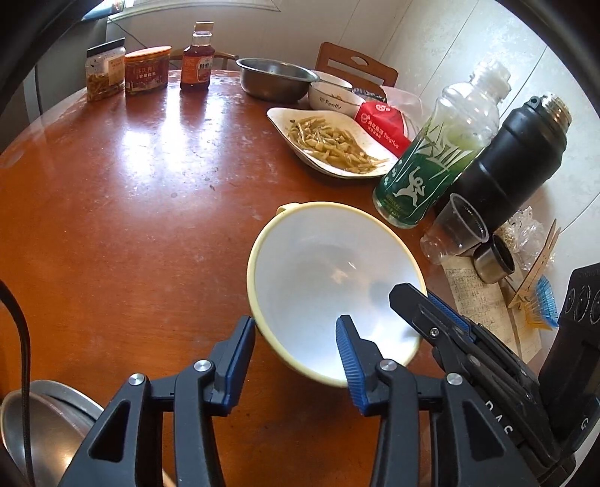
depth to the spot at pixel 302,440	12.2 cm
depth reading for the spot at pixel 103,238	14.8 cm
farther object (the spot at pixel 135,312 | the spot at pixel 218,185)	The spot at pixel 218,185
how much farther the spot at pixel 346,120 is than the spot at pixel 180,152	10.0 cm
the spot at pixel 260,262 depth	12.3 cm
